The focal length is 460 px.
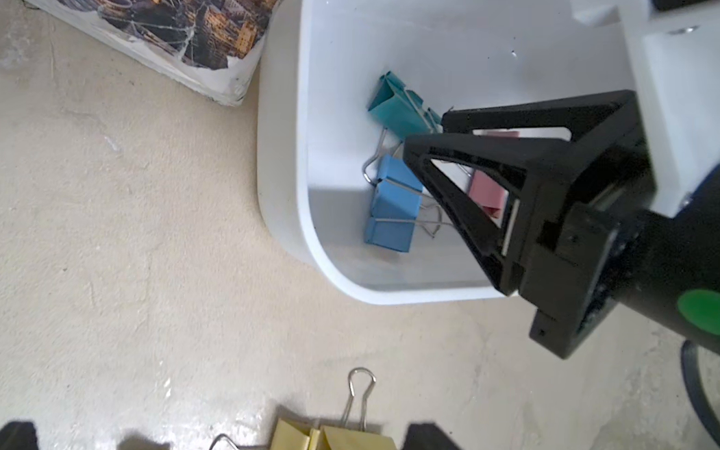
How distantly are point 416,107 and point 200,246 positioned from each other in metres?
0.153

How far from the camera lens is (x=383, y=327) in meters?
0.307

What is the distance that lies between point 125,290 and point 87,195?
0.154 feet

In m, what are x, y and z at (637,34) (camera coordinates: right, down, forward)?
(0.075, -0.052, 0.156)

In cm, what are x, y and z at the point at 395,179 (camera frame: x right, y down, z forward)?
(1.8, -2.7, 29.4)

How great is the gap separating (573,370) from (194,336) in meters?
0.316

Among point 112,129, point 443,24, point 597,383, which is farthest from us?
point 597,383

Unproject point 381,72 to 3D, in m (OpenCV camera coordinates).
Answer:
(0.010, -0.088, 0.290)

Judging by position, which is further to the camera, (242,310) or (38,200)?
(242,310)

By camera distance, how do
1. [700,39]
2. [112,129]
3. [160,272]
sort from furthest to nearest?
[160,272] > [112,129] > [700,39]

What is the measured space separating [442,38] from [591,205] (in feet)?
0.559

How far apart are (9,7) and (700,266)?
27.5 cm

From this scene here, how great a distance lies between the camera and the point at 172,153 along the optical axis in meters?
0.214

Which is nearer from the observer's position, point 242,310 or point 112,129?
point 112,129

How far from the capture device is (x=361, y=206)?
28.8 cm

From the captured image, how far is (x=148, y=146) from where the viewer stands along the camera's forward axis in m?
0.206

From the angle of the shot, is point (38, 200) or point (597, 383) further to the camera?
point (597, 383)

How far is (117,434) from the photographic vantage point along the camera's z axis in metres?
0.206

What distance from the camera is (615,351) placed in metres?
0.465

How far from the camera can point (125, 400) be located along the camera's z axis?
0.207 meters

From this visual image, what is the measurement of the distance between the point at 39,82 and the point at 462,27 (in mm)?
265

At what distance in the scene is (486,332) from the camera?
366mm

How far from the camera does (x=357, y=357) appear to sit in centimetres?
29.6
